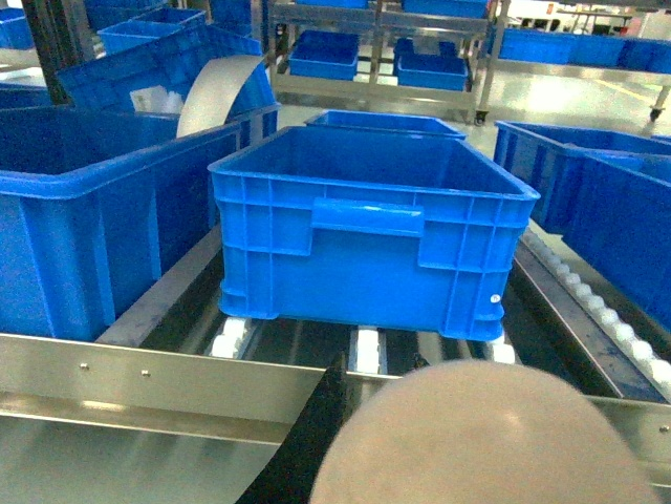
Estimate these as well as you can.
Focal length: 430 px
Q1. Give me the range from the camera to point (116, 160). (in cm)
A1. About 38.6 centimetres

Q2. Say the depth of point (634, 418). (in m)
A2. About 0.364 metres

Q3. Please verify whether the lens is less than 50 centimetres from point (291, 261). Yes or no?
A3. Yes

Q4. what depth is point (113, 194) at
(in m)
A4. About 0.385 metres

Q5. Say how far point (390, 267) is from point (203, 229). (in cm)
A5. About 33.5 centimetres

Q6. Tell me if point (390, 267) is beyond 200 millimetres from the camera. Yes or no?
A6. Yes

